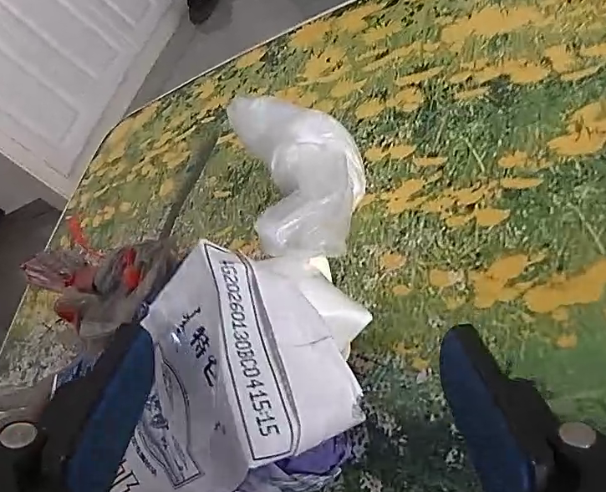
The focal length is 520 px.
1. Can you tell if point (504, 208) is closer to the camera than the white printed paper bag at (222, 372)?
No.
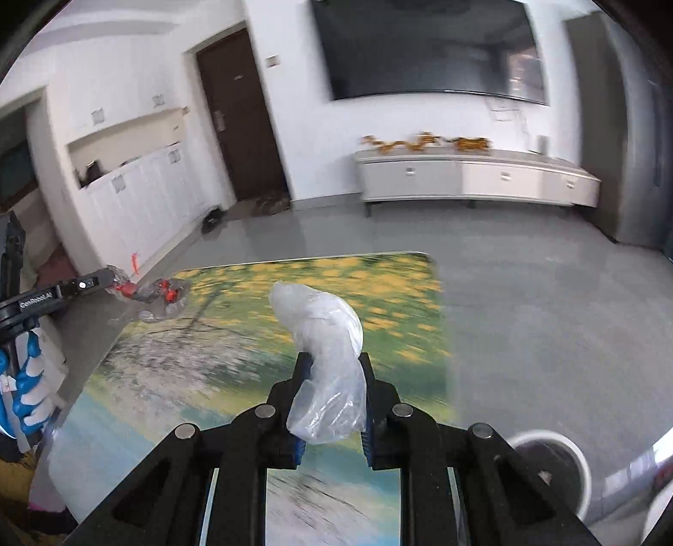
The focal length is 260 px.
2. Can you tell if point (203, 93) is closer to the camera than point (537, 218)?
No.
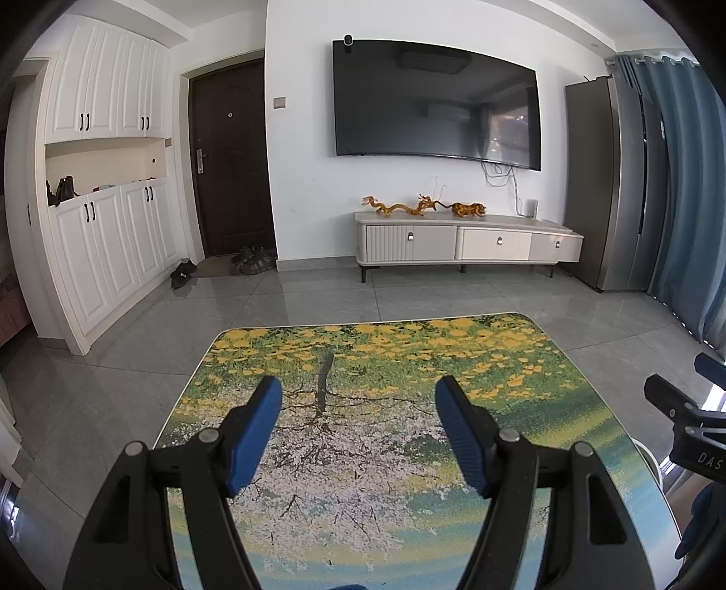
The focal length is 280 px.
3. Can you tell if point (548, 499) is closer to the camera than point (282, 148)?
Yes.
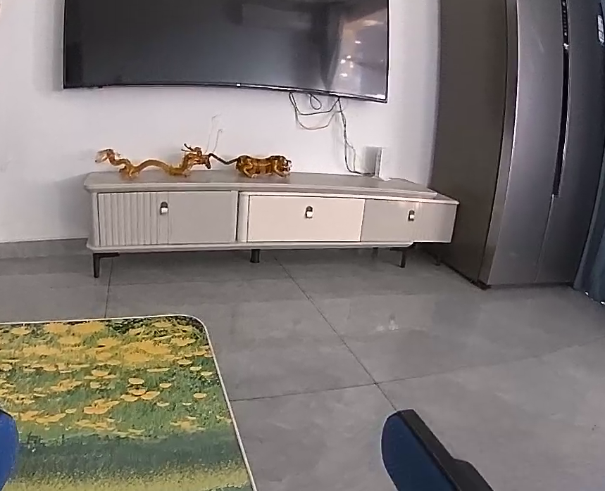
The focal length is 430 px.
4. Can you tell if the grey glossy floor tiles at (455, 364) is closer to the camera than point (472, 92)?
Yes.
